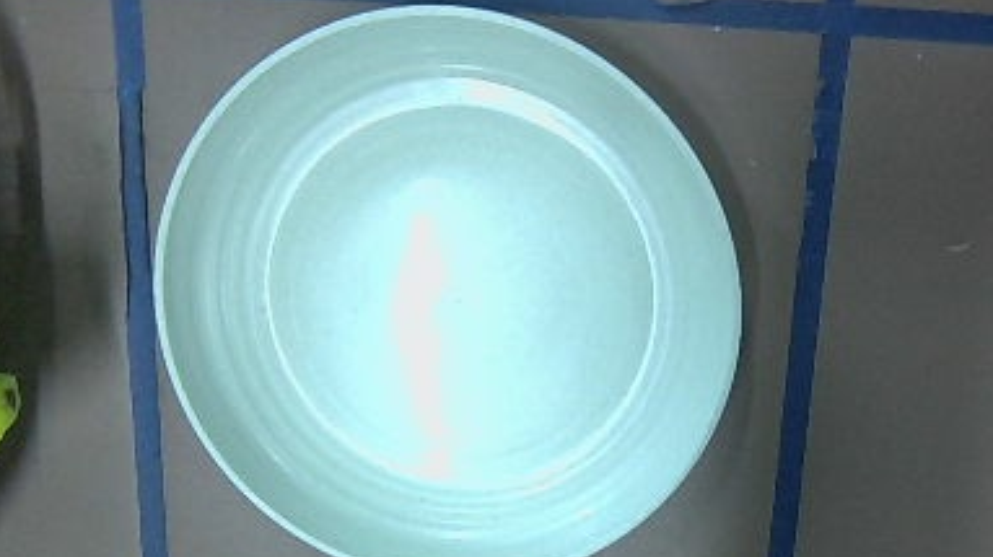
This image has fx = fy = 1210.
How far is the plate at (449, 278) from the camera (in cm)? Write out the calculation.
Real span ≈ 19.7 cm
Edge pixels: (156, 294), (740, 294)
Span in the image = 740 − 156 = 584 px
Distance from the camera = focal length × real span / span in the image = 1210 × 19.7 / 584 = 40.8 cm
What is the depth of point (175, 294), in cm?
40.9
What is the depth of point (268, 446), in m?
0.430
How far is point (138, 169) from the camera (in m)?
0.420
